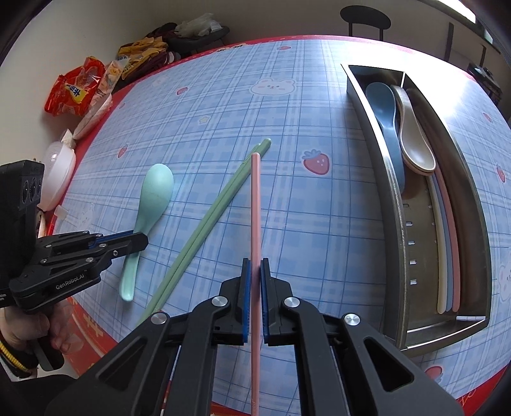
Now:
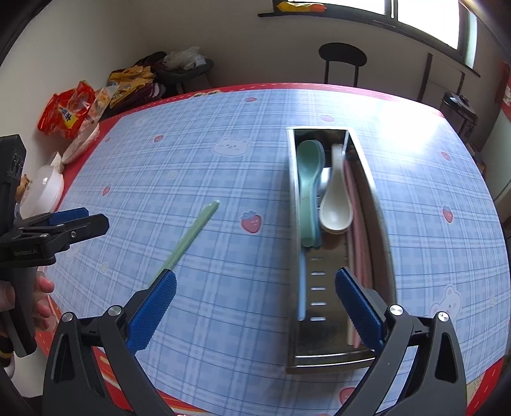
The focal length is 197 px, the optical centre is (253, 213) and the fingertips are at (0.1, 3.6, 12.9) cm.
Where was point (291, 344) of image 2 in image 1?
[402, 316]
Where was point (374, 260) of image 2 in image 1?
[455, 211]
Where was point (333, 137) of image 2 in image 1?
[389, 79]
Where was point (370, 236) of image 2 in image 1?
[448, 183]
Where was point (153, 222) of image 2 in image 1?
[182, 173]
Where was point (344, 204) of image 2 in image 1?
[423, 145]
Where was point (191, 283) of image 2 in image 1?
[242, 245]
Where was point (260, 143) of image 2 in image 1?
[307, 83]
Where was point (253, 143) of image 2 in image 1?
[300, 83]
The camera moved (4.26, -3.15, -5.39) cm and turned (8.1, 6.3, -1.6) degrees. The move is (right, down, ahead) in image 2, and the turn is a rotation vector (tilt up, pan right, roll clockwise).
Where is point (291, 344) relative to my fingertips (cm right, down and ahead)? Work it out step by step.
Match in image 1: (402, 316)
Lens distortion: too large to triangulate
Depth ≈ 12.6 cm
Right of the camera ≈ 2.9 cm
Down from the camera ≈ 10.2 cm
Offset = (right, down, depth) - fingertips = (2.9, 10.2, 12.6) - (0.1, 3.6, 12.9) = (2.8, 6.6, -0.3) cm
Between the fingers? no
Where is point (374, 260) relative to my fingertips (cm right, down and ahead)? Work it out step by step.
Match in image 1: (455, 211)
Lens distortion: too large to triangulate
Depth ≈ 17.2 cm
Right of the camera ≈ 12.5 cm
Down from the camera ≈ 4.9 cm
Offset = (right, down, depth) - fingertips = (12.5, 4.9, 17.2) - (0.1, 3.6, 12.9) = (12.4, 1.3, 4.3) cm
Between the fingers? no
